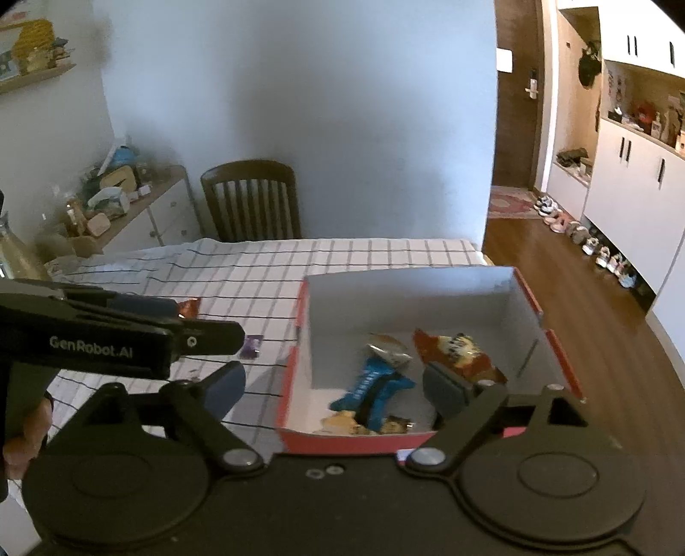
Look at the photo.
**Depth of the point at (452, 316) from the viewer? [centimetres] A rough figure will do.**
About 42 centimetres.

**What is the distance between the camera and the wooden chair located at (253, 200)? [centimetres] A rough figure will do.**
It's about 125 centimetres away.

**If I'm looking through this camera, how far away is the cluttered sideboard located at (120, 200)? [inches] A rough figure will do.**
It's roughly 34 inches from the lens.

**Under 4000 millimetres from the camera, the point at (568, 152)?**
yes

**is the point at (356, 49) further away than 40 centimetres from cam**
yes

